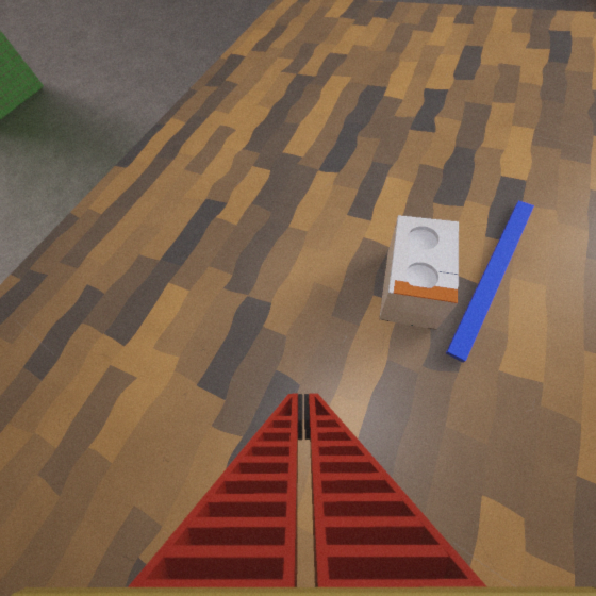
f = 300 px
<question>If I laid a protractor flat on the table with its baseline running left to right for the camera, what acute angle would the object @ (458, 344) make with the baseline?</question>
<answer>About 56 deg</answer>
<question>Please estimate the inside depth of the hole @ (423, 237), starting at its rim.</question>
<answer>About 0.004 m</answer>
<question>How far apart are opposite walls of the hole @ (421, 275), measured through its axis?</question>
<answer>About 0.021 m</answer>
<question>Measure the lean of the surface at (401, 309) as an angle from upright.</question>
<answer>About 0 deg</answer>
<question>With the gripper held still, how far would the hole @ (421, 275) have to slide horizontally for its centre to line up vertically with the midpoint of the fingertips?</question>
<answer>About 0.112 m</answer>
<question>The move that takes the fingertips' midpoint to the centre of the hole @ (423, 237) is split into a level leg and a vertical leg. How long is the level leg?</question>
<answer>About 0.140 m</answer>
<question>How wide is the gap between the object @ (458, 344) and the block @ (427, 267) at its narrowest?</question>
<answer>About 0.012 m</answer>
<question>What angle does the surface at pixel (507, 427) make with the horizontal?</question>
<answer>About 0 deg</answer>
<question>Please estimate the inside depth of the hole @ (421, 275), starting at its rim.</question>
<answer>About 0.004 m</answer>
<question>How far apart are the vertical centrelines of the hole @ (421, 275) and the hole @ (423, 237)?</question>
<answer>About 0.031 m</answer>
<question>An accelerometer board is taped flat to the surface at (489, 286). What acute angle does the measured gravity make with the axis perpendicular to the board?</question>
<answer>About 0 deg</answer>
